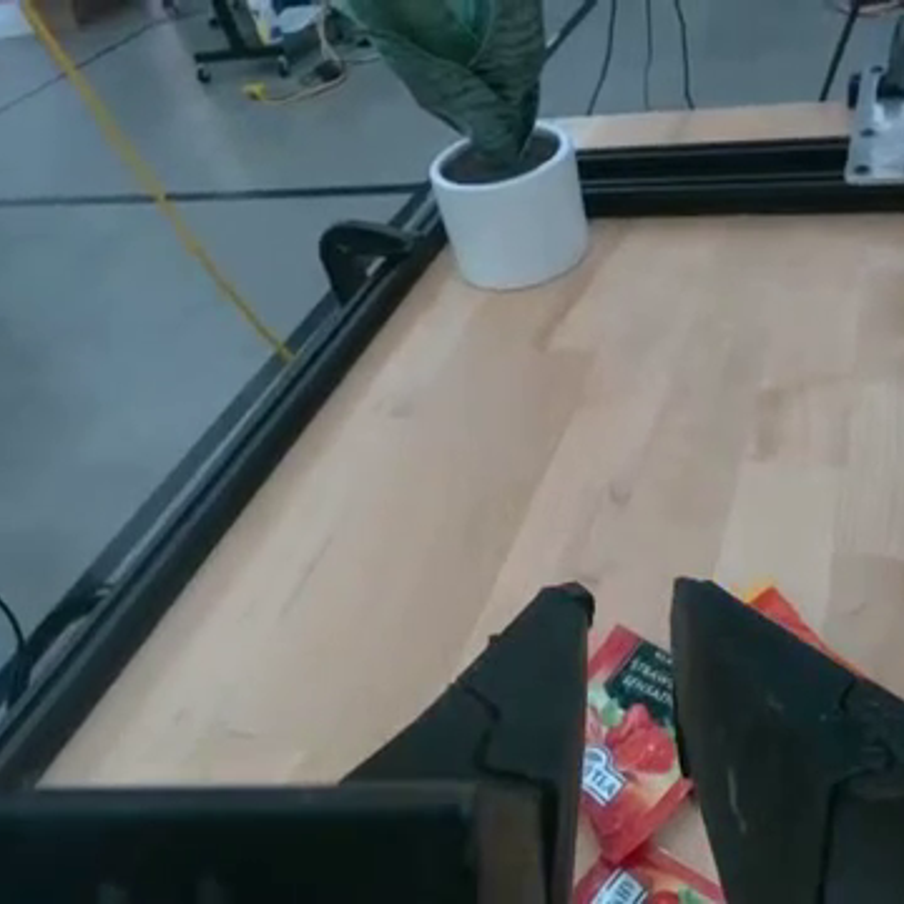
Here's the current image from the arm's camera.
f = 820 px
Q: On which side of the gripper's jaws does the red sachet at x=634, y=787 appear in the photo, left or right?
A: right
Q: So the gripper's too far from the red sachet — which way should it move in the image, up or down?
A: down
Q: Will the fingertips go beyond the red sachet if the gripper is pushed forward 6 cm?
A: no
